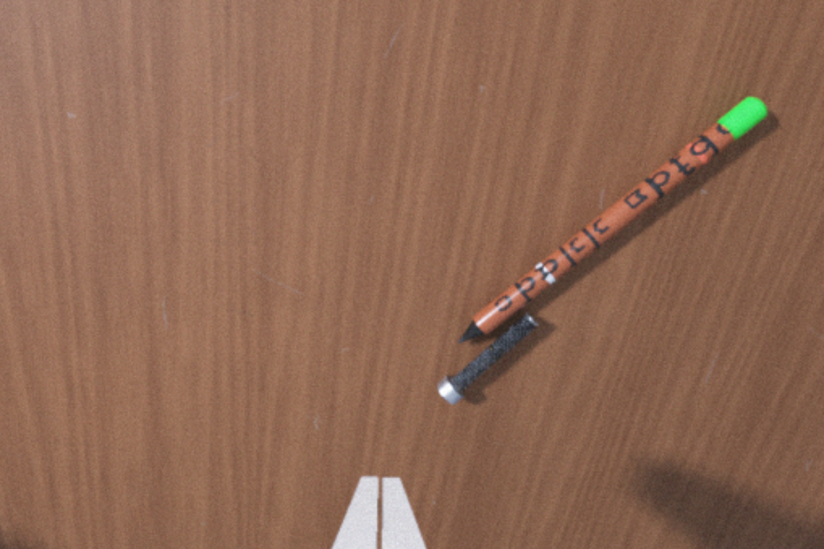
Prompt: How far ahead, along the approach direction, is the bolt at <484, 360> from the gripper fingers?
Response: ~68 mm

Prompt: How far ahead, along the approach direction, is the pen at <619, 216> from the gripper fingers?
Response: ~70 mm

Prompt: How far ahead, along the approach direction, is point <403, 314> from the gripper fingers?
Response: ~74 mm

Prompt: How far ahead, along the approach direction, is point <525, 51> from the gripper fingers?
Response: ~78 mm

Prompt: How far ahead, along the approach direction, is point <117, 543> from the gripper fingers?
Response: ~67 mm

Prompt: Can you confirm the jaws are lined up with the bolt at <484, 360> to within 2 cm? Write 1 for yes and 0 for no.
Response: 0

